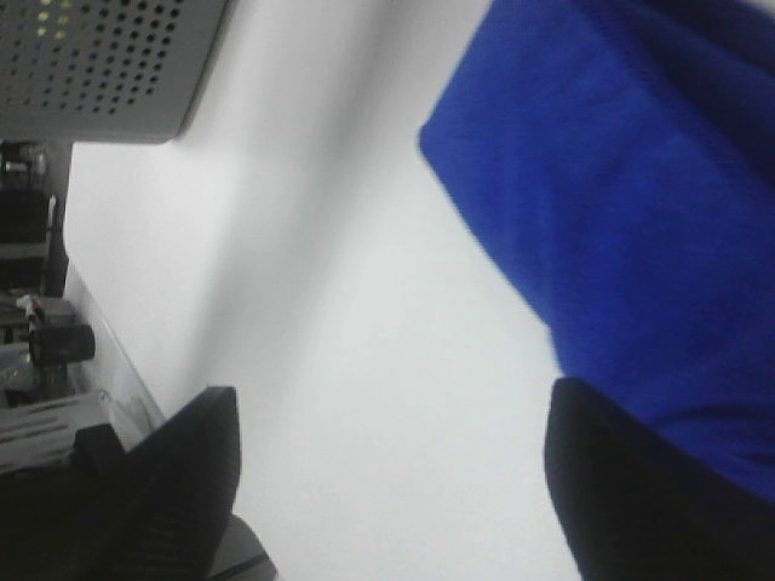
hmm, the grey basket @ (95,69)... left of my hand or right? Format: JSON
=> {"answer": "left"}
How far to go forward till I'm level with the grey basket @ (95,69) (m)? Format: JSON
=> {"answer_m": 0.316}
